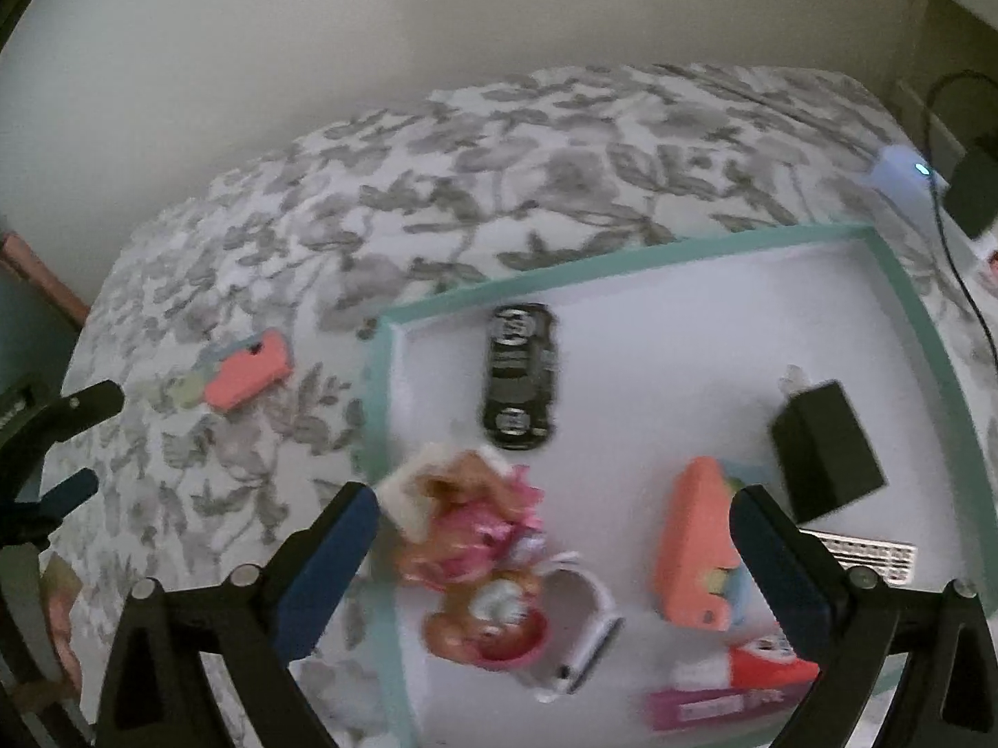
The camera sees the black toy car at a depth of 19.4cm.
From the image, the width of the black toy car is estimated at 3.0cm.
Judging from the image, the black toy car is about 6.9cm long.
